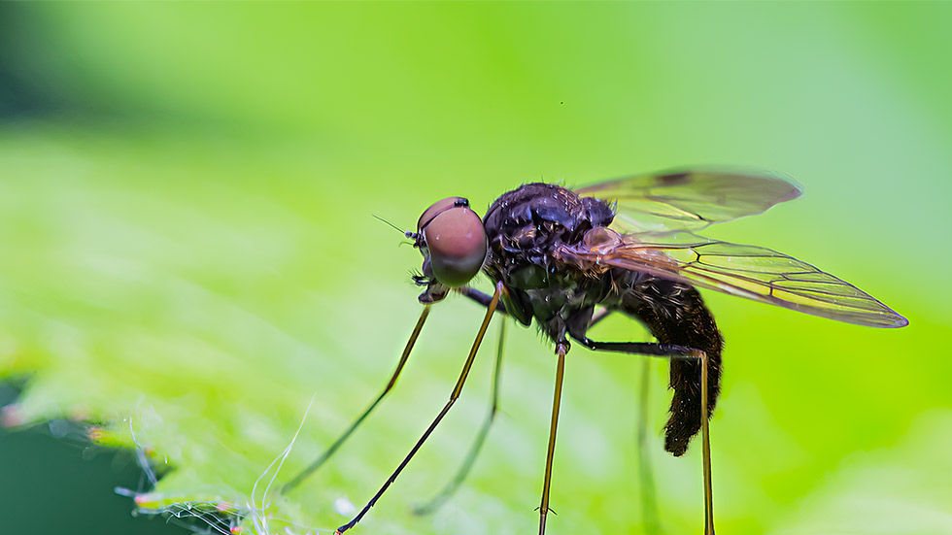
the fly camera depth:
2.4 cm
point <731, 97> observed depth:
3.2 cm
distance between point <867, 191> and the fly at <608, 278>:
0.9 cm
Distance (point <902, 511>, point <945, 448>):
0.2 cm
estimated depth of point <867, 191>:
3.0 cm
